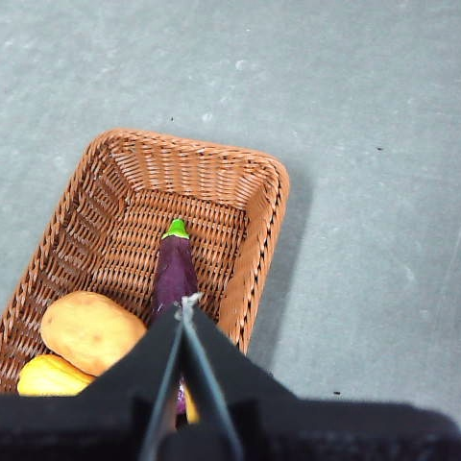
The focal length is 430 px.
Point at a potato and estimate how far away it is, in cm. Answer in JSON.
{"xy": [91, 331], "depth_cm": 32.6}
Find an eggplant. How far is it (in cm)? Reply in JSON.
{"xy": [175, 270], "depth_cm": 36.5}
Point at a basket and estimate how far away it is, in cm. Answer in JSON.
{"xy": [258, 192], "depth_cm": 39.2}
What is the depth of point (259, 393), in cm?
7.9
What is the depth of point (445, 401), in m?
0.339
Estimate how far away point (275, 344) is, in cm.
37.5
